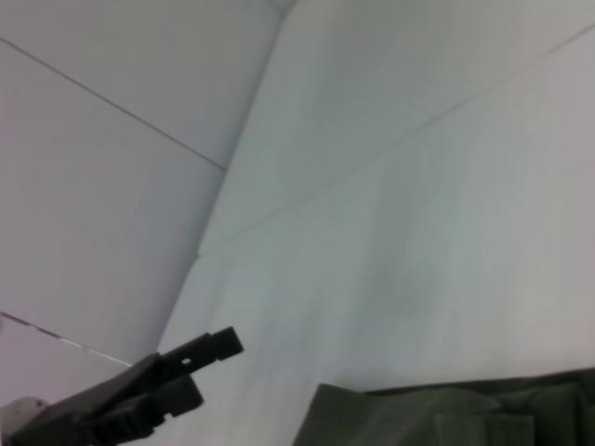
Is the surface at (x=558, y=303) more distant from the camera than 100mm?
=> yes
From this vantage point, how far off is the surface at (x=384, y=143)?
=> The camera sees the surface at (x=384, y=143) at a depth of 557mm.
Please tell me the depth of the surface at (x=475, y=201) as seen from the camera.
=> The camera is separated from the surface at (x=475, y=201) by 398mm.
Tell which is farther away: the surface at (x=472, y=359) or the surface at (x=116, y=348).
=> Comparing how far the surface at (x=472, y=359) and the surface at (x=116, y=348) are from the camera, the farther is the surface at (x=116, y=348).
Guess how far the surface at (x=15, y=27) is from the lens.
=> Measured from the camera, the surface at (x=15, y=27) is 919mm away.
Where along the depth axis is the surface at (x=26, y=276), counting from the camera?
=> The surface at (x=26, y=276) sits 864mm from the camera.
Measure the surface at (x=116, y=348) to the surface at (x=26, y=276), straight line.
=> distance from the surface at (x=116, y=348) to the surface at (x=26, y=276) is roughly 178mm
